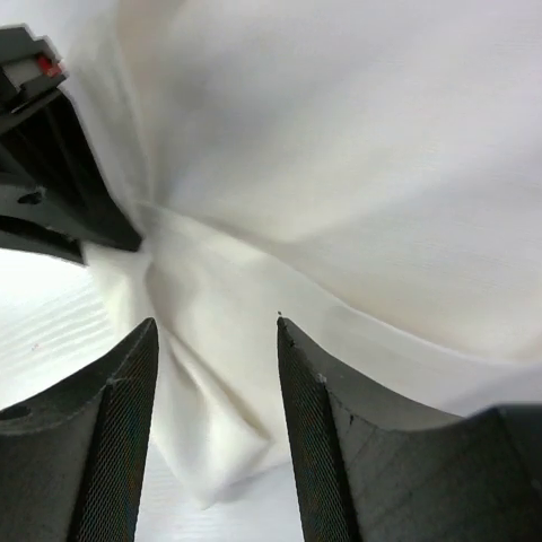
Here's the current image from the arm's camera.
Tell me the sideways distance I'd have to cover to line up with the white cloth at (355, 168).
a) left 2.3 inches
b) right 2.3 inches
b)
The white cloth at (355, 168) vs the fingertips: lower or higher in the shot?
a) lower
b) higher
b)
